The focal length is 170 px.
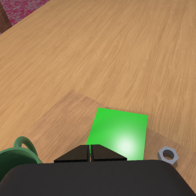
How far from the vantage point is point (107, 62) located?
459 mm

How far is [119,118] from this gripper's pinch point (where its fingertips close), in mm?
184

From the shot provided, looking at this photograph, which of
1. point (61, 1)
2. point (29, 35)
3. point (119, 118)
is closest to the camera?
point (119, 118)

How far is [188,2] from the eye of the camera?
0.65m

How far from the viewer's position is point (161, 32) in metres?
0.53

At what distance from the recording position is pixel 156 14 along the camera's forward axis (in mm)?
615

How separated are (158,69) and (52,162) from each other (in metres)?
0.32

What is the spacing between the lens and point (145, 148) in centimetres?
28.8

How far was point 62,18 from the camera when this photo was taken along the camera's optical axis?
2.267 feet

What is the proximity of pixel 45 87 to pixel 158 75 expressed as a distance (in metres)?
0.28

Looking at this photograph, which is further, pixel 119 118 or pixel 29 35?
pixel 29 35

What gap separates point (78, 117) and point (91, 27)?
0.40 meters

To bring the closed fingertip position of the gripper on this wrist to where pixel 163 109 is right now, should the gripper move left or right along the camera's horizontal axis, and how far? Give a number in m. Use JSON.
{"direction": "right", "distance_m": 0.137}

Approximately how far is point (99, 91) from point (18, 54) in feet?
1.11

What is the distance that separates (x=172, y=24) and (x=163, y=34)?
72 mm

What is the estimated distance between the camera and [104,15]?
662 millimetres

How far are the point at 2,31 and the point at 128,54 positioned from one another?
1.97m

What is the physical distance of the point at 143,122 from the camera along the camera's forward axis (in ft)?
1.03

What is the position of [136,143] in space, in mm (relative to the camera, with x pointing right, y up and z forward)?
(66, -79, 289)

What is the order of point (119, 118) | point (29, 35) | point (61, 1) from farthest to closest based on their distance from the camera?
point (61, 1) → point (29, 35) → point (119, 118)

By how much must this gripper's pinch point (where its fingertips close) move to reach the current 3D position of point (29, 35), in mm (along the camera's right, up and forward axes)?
(-255, 286, 471)

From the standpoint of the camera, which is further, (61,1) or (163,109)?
(61,1)

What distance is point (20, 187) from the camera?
7.3 cm

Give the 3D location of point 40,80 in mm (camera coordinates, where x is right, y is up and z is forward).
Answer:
(-153, 47, 437)

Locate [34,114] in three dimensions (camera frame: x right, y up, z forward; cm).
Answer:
(-14.3, -3.6, 36.3)
